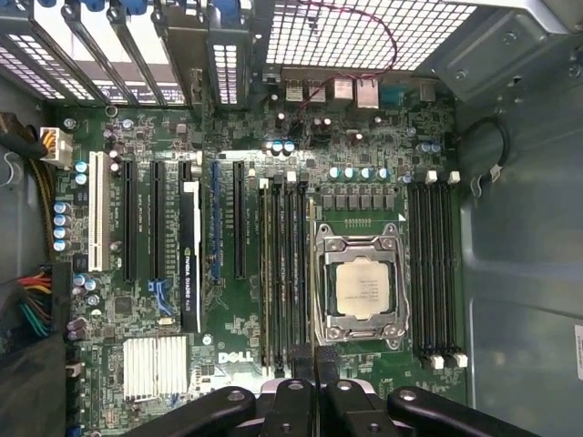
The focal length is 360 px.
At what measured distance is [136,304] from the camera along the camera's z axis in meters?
0.269

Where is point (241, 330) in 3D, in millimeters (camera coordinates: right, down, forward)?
(-38, 83, 279)

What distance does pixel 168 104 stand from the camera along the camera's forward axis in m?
0.272

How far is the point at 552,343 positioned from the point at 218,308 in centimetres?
22.5

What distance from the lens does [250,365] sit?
27.8cm

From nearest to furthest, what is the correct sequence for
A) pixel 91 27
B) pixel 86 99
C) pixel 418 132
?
pixel 91 27 → pixel 86 99 → pixel 418 132

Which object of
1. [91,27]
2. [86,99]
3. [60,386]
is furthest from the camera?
[86,99]

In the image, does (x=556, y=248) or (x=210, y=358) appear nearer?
(x=556, y=248)

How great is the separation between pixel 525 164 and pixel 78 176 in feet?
1.030

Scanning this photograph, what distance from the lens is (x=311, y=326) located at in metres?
0.284

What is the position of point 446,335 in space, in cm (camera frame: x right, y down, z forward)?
(13.0, 9.4, 29.8)

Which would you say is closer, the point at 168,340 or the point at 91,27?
the point at 91,27

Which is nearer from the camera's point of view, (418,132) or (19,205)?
(19,205)

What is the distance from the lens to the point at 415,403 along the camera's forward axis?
104 mm

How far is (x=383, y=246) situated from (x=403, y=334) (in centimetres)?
7.4

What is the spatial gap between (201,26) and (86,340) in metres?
0.229

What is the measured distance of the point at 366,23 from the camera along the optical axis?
0.663ft

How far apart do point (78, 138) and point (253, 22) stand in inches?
6.63

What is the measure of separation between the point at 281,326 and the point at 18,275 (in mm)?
182

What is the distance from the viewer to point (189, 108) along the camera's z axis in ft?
0.921

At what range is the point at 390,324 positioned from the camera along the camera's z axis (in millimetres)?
290

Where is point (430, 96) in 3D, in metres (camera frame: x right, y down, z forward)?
(0.110, -0.100, 0.283)

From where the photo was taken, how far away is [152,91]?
0.826ft
